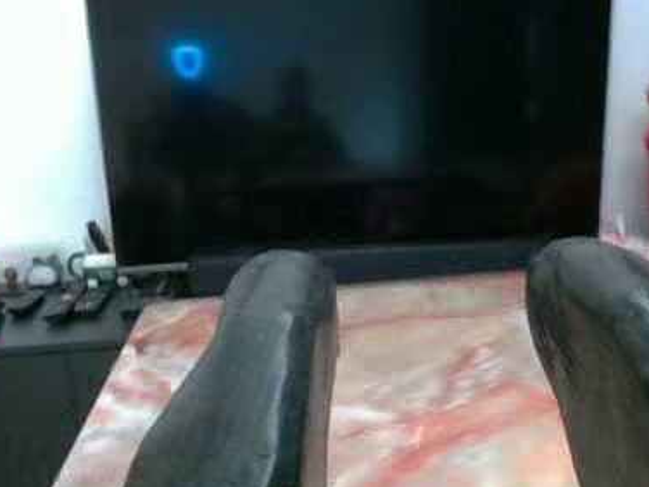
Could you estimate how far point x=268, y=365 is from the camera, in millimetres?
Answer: 67 mm
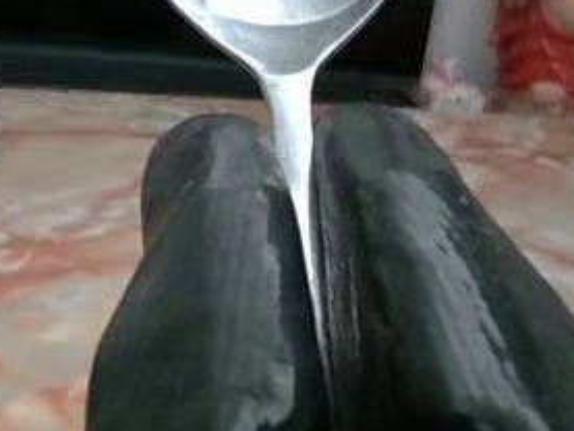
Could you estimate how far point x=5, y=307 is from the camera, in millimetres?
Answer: 450 mm
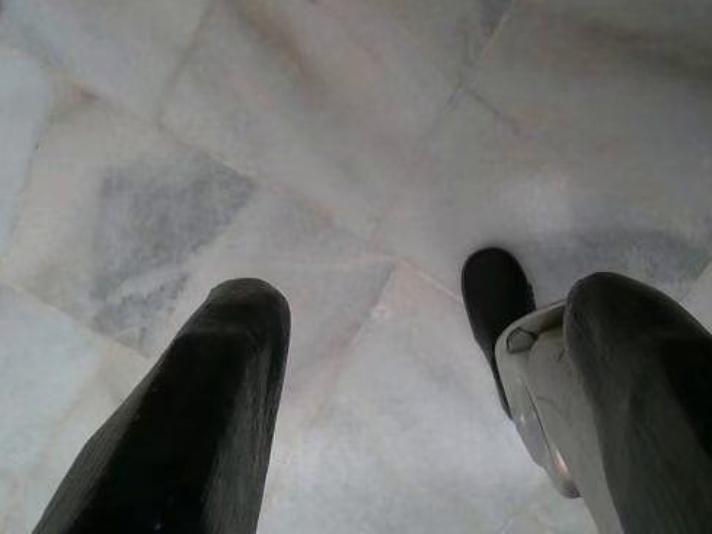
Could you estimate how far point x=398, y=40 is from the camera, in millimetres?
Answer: 633 mm
